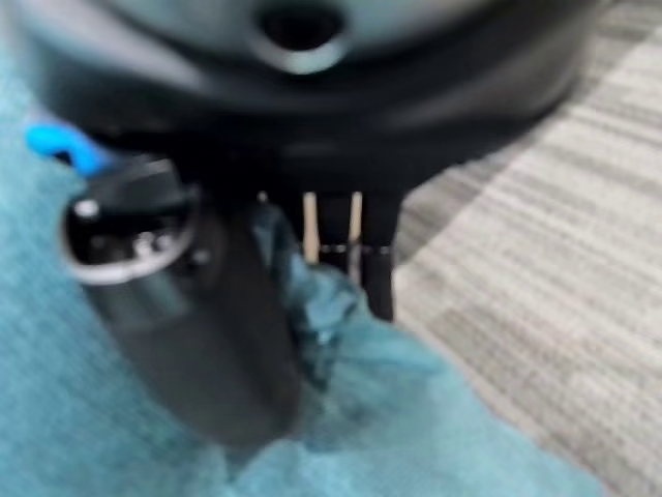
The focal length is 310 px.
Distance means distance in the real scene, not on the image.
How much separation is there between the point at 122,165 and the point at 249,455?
0.260 ft

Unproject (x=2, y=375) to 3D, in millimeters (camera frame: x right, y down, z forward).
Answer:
(-69, 24, 64)

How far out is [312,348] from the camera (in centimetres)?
9.7

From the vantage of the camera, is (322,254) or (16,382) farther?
(322,254)

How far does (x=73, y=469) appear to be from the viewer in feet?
0.23

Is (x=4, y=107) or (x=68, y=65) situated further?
(x=4, y=107)

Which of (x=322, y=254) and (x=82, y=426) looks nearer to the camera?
(x=82, y=426)

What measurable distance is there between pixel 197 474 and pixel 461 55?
10.5cm

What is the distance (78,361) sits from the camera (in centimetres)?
7.0

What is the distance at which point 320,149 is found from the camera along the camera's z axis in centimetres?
5.5

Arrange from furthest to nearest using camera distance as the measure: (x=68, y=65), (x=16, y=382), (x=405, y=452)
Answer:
(x=405, y=452) > (x=16, y=382) > (x=68, y=65)

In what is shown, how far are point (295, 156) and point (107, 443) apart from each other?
0.08 m

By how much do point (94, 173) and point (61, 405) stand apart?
5.6cm

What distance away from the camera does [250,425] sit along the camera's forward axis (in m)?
0.07

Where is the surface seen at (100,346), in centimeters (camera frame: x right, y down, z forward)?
(-5.3, 2.0, 7.2)

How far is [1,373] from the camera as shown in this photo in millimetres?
64

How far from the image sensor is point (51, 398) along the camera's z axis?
68 millimetres

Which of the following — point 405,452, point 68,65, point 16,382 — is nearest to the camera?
point 68,65

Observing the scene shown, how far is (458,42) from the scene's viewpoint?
0.04m

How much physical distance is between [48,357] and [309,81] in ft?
0.26

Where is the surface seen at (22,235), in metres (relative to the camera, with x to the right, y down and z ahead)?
(-0.065, -0.005, 0.066)

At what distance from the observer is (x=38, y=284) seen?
0.07m

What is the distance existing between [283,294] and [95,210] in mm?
49
